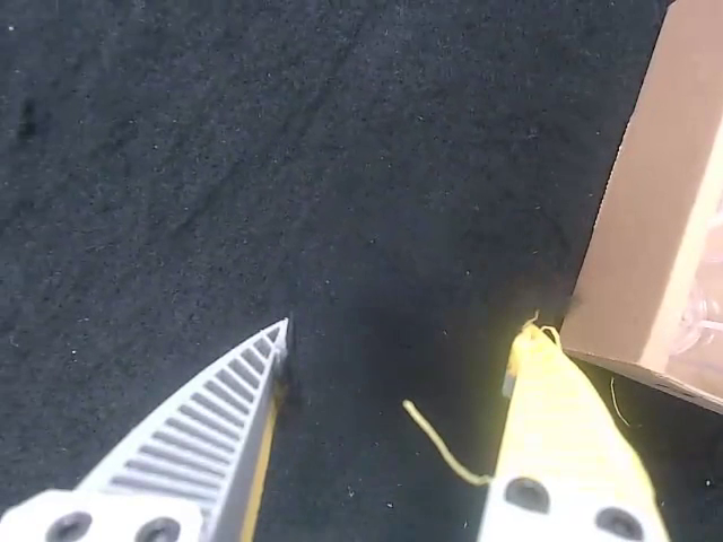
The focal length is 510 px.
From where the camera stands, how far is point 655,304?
15.9cm

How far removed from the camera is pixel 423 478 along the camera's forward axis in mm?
195

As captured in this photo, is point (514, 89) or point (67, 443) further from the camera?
point (514, 89)

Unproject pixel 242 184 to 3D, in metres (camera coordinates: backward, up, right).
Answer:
(-0.192, 0.031, -0.040)

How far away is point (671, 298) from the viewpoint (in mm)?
157

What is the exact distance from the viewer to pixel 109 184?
7.30 inches

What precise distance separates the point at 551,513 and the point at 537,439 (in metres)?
0.017

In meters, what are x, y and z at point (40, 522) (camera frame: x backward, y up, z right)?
(-0.066, -0.033, -0.040)

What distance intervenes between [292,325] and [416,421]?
6.0cm

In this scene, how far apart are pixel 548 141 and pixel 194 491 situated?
0.190 metres

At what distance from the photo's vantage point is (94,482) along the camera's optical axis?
0.249ft

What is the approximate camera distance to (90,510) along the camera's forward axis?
68 mm

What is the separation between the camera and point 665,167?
18.0 cm

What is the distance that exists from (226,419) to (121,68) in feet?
0.499

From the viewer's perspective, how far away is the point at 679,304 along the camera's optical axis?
0.157 meters

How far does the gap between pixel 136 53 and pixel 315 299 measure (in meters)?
0.113

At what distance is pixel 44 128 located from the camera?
0.184m

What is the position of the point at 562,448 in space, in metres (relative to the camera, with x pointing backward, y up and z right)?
(-0.088, -0.031, 0.037)

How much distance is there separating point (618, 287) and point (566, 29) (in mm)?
112
